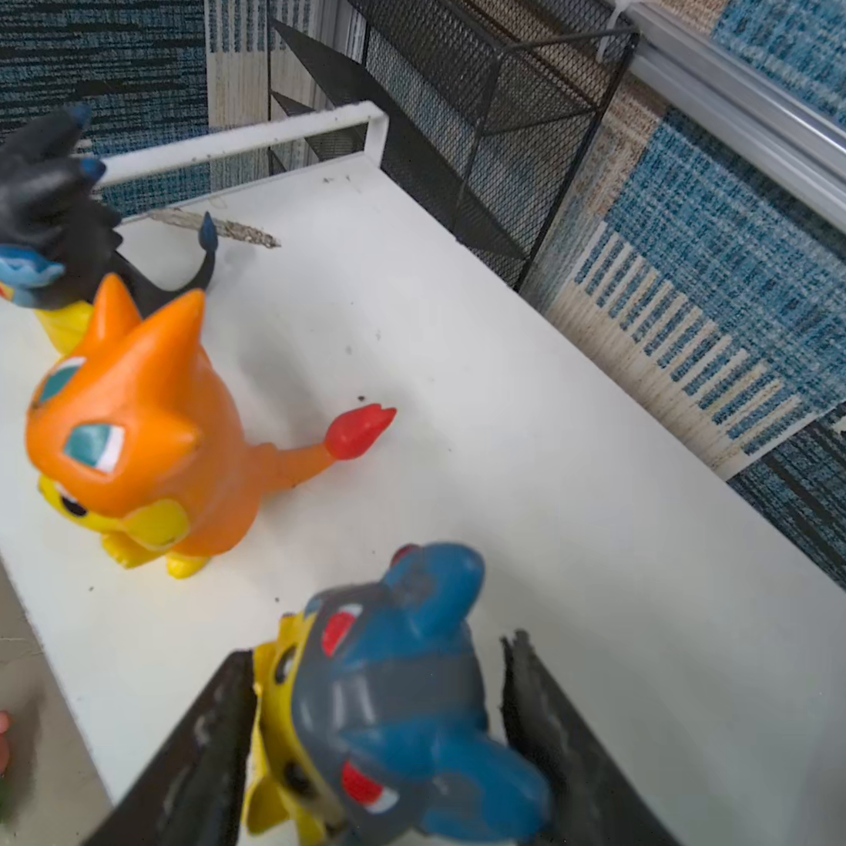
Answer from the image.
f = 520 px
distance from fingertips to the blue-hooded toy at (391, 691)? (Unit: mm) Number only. 22
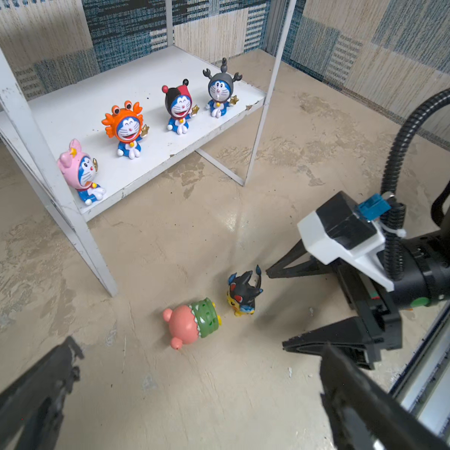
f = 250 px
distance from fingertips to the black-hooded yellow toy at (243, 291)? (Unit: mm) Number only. 212
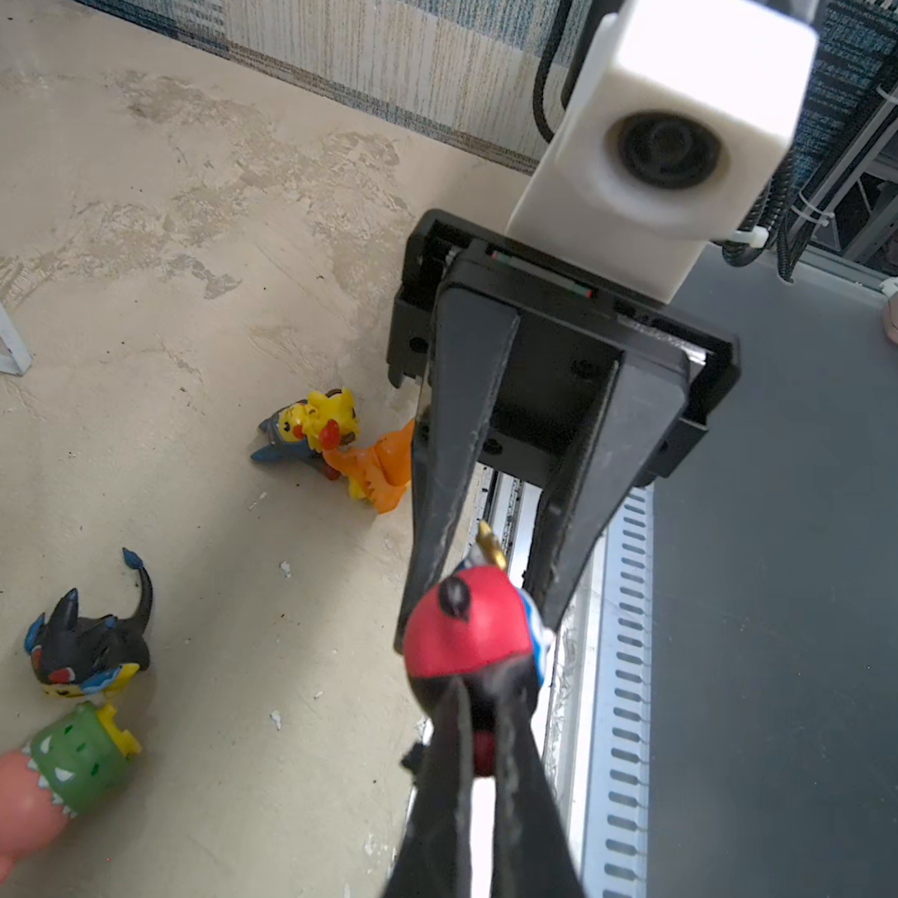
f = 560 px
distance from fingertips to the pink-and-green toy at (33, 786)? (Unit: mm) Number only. 265
